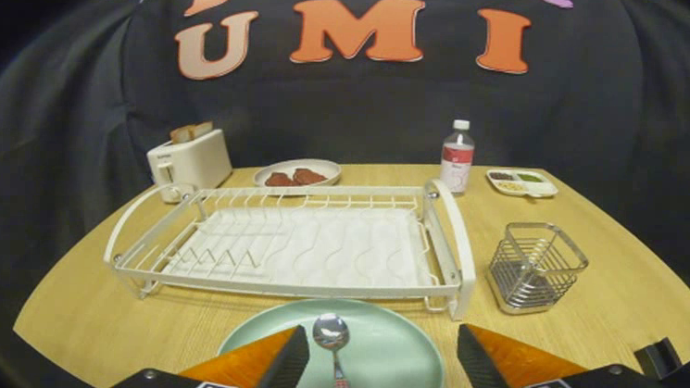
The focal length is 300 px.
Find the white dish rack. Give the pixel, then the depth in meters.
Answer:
[293,241], 0.459 meters

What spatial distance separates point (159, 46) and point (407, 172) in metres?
0.917

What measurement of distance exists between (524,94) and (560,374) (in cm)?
88.2

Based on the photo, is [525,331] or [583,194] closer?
[525,331]

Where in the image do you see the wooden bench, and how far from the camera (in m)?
[587,319], 0.244 m

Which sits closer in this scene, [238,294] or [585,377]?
[585,377]

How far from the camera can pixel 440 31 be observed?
26.37 inches

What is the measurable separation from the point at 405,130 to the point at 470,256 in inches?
24.53

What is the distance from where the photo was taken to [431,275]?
362 mm

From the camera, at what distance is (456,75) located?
28.54 inches

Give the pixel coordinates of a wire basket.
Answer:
(535, 266)

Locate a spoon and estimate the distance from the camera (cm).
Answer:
(338,371), 22.2 cm

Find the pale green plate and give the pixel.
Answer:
[395,366]

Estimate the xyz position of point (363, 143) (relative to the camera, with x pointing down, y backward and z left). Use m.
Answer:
(-0.166, -0.844, -0.050)

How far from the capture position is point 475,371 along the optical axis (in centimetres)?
9.9

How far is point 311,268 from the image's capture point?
0.390m

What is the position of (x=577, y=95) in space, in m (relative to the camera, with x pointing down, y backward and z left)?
(-0.378, -0.680, -0.687)

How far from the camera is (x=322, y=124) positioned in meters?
0.831

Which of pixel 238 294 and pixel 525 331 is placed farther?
pixel 238 294

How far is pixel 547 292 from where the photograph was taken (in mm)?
258

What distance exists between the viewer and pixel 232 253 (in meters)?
0.432

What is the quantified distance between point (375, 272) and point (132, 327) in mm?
333
